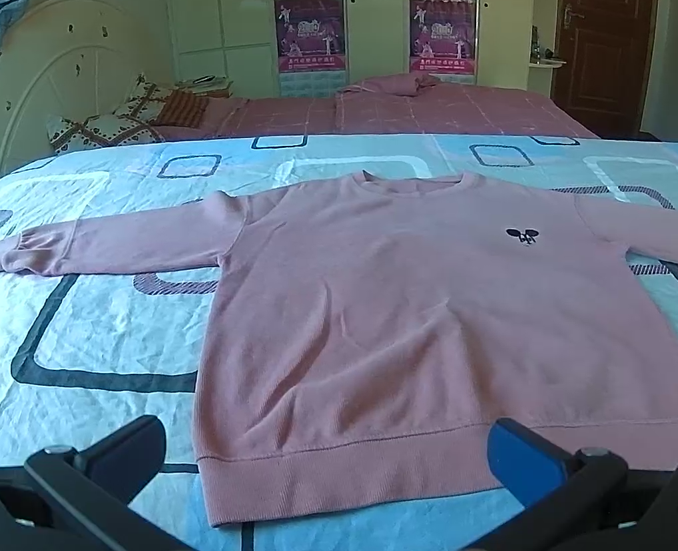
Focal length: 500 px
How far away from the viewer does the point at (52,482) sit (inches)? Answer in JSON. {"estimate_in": 2.9}
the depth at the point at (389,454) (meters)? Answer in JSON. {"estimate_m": 0.349}
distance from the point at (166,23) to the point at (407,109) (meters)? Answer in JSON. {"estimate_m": 1.533}
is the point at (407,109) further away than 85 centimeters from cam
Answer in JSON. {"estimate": true}
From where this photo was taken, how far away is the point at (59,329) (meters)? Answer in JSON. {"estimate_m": 0.469}
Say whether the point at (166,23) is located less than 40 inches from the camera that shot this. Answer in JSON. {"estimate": false}
